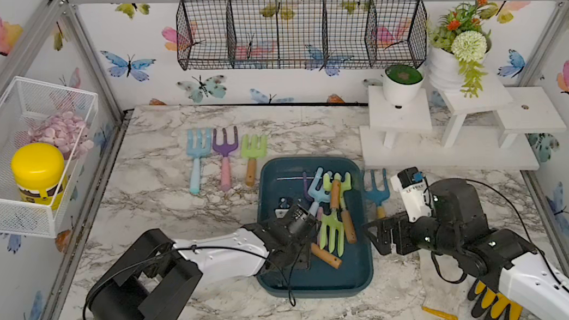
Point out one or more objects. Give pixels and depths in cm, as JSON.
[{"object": "purple rake pink handle", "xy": [225, 164], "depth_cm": 110.2}, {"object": "teal fork yellow handle", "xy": [376, 194], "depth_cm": 105.9}, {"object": "white tiered display stand", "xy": [478, 143], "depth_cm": 113.2}]
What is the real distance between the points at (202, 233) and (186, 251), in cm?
47.8
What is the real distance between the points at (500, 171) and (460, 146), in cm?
12.1
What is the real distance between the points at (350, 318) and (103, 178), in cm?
74.9
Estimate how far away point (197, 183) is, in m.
1.059
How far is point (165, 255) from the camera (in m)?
0.519
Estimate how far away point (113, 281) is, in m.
0.491
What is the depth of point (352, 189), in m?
1.046
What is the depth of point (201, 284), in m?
0.493
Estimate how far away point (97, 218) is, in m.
1.015
